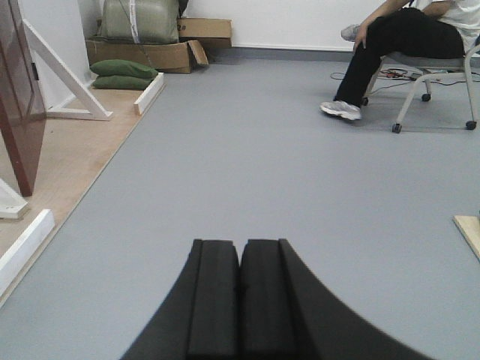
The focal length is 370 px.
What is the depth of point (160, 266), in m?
1.330
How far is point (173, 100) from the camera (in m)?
2.693
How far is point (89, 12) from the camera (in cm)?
336.2
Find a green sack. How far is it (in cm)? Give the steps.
Pixel: (106, 67)
Edges: (91, 66), (155, 70)
Span in the image = √((155 − 91)² + (70 − 66)²) = 64 px
Physical span ≈ 47.1 cm
Depth = focal length × physical span / span in the image = 370 × 47.1 / 64 = 272.3 cm
